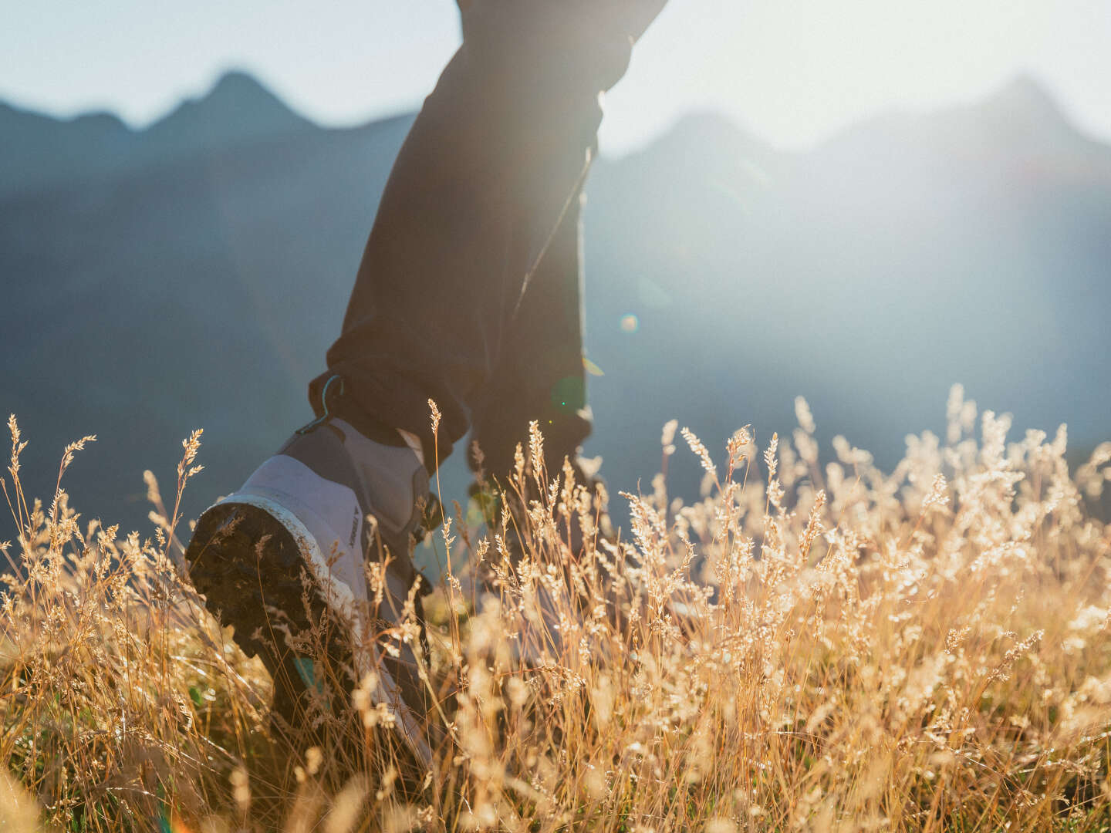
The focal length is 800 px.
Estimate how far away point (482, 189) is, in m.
0.66
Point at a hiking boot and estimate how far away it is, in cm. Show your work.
Position in the image: (325, 570)
Opposite edges: (325, 386), (419, 763)
Size in the image = √((419 − 325)² + (763 − 386)²) = 389 px
Physical size ≈ 27.0 cm
Distance from the camera = focal length × physical size / size in the image = 800 × 27.0 / 389 = 55.5 cm
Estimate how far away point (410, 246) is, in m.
0.65
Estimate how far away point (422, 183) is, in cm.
65.2
